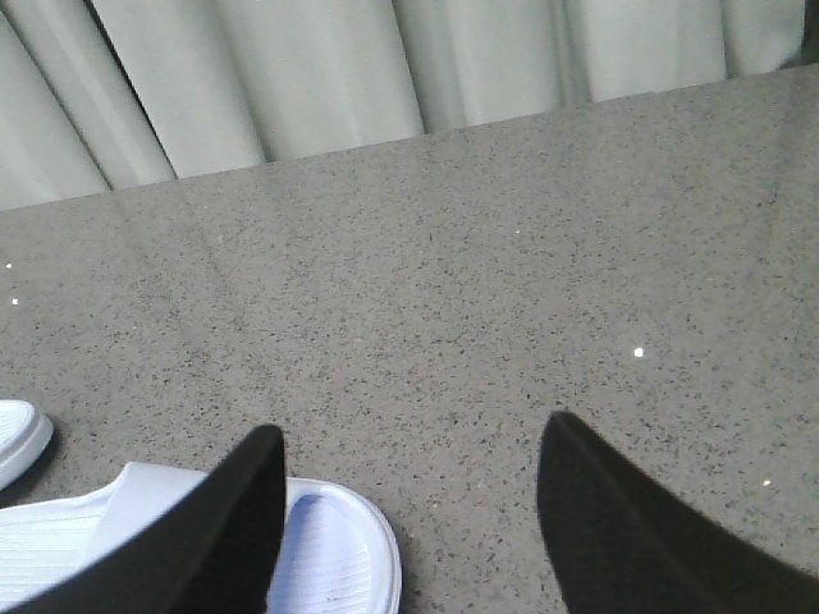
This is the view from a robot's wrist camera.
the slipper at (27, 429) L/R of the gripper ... left
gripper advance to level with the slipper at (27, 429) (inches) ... 9
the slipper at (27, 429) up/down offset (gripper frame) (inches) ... 5 down
